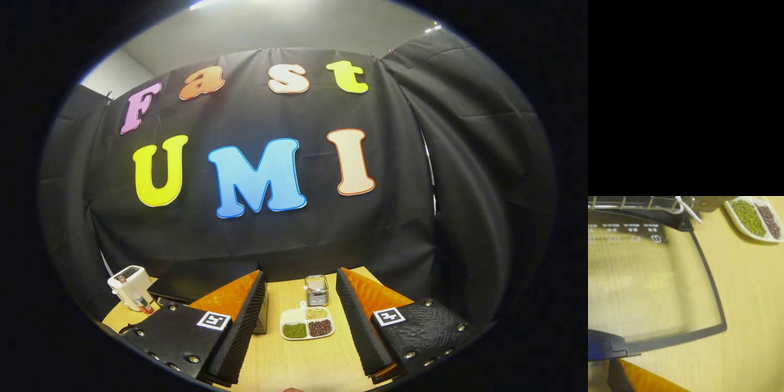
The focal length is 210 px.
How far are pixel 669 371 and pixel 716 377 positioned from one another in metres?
0.063

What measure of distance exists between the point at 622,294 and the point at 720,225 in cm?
17.9

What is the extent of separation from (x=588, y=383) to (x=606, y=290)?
8.9 cm

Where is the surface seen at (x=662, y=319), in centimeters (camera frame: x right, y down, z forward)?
(-2.1, 2.5, 18.6)

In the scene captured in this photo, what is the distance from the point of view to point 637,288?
180 millimetres

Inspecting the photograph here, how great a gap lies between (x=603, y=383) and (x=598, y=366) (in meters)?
0.017

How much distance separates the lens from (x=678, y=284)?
8.08 inches

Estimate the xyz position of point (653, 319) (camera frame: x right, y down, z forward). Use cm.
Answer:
(-2.8, 2.5, 18.1)

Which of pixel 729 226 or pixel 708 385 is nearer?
pixel 708 385

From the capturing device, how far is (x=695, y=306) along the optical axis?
0.691 ft

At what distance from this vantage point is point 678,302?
0.200 m

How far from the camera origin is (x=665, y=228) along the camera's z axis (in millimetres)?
217

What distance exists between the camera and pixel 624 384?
0.113 meters

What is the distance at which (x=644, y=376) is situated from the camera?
0.125 m

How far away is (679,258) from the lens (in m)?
0.215

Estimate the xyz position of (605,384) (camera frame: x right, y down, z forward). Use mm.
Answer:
(-54, 84, 148)

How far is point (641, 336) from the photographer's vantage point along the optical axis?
171 mm

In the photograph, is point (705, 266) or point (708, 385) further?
point (705, 266)

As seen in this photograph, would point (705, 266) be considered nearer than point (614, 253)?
No

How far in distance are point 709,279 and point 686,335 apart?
74 mm

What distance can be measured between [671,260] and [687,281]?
0.092ft

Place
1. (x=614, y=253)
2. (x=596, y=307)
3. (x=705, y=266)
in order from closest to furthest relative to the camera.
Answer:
1. (x=596, y=307)
2. (x=614, y=253)
3. (x=705, y=266)

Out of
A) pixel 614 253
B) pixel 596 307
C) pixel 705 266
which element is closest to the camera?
pixel 596 307
